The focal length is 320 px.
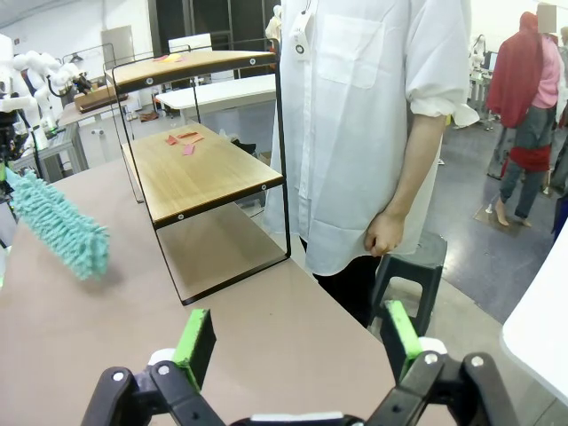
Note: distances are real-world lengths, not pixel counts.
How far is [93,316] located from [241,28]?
8.305 metres

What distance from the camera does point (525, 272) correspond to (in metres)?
1.493

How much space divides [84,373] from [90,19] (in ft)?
23.131

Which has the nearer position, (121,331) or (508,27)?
(121,331)

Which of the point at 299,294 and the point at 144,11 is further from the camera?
the point at 144,11

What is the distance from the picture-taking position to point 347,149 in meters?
0.611

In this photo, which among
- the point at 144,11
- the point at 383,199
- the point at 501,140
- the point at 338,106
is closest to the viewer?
the point at 338,106

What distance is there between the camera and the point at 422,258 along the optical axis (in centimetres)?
118.6

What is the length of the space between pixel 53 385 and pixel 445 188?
2665 mm

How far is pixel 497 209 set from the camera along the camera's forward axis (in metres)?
1.897

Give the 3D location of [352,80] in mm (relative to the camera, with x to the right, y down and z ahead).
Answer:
(127, -263, 548)

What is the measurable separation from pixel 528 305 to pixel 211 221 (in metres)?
0.648

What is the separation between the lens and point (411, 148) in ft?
1.860

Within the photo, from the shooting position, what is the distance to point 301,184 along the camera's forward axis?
2.397 feet

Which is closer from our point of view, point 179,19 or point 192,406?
point 192,406

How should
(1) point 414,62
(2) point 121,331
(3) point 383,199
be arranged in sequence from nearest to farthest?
(2) point 121,331 < (1) point 414,62 < (3) point 383,199

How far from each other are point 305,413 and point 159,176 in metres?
0.427

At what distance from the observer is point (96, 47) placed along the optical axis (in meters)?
4.929

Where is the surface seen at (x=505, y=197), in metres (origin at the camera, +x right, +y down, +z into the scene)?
(1.518, -0.163, 1.828)

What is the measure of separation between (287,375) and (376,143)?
437 mm

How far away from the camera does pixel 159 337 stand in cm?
43.2

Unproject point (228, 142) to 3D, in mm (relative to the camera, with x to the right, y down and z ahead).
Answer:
(-113, -159, 625)

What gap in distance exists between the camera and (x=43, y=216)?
479mm
